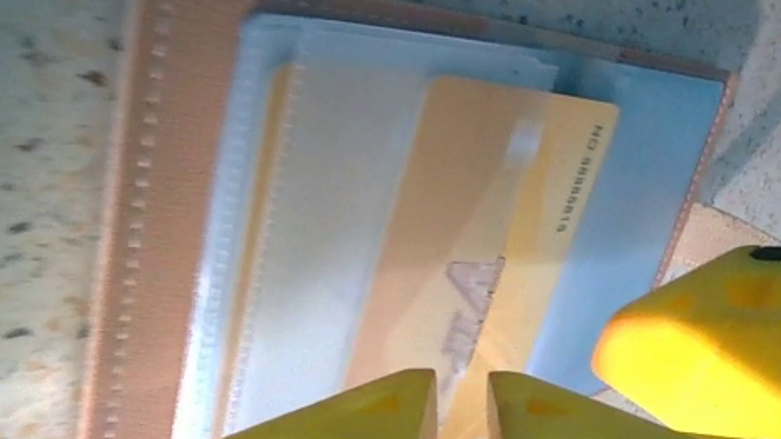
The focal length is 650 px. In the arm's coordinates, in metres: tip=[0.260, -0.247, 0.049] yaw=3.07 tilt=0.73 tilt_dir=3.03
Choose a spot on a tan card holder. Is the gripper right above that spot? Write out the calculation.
Tan card holder: at (191, 7)
Spot straight below the gripper: (353, 308)
Gap right in the image ≈ -0.015 m
Gap up in the image ≈ 0.053 m
Image right, in the arm's axes = (cos(yaw), sin(yaw)) = (cos(3.07), sin(3.07)) = (-0.997, 0.072)
Image up, in the arm's axes = (-sin(yaw), cos(yaw)) = (-0.072, -0.997)
Move = gap right × image right + gap up × image up = -0.015 × (-0.997, 0.072) + 0.053 × (-0.072, -0.997) = (0.011, -0.054) m
Target = tip + move = (0.260, -0.247) + (0.011, -0.054) = (0.271, -0.301) m
Length of the move = √(0.011² + (-0.054)²) = 0.055 m
Lined up (within 0.02 m)? 0.055 ≥ 0.02, so no
